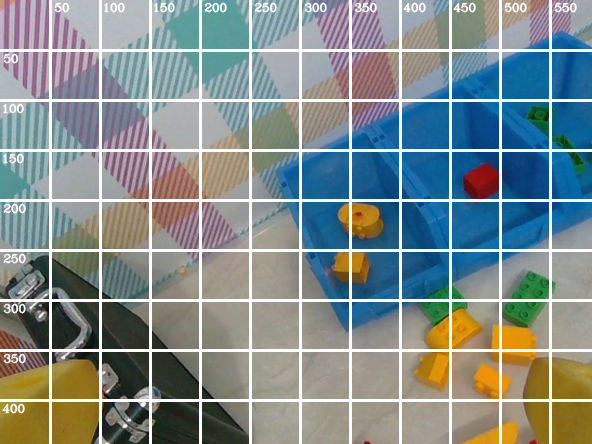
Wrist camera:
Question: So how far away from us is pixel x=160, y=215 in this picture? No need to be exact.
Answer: 67 centimeters.

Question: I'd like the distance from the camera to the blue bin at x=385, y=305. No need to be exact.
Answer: 52 centimeters.

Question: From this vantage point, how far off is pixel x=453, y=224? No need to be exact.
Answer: 59 centimeters.

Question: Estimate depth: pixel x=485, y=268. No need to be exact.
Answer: 54 centimeters.

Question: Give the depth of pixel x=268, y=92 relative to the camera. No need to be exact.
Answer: 61 centimeters.

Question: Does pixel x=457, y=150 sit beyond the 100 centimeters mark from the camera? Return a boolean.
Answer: False

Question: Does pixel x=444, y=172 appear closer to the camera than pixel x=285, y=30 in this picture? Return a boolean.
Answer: False

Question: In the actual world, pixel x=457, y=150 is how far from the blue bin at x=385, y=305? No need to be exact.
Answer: 30 centimeters.

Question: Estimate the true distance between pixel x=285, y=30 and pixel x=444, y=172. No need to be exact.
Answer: 31 centimeters.

